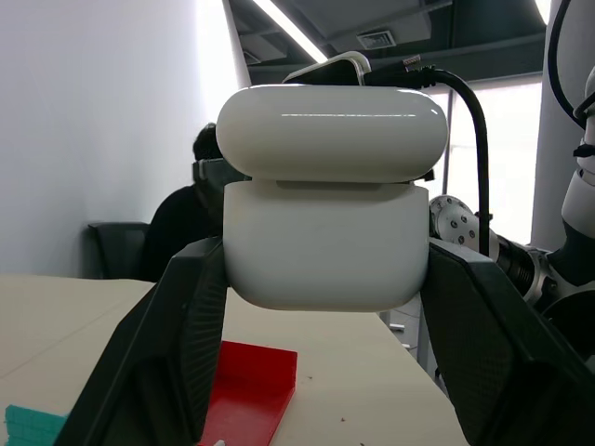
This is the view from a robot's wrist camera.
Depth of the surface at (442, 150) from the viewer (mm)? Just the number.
78
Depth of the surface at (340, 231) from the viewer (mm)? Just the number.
85
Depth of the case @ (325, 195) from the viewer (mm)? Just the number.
86
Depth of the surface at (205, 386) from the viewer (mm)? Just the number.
73
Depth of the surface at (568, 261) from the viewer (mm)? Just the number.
312
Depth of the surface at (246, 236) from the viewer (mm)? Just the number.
86
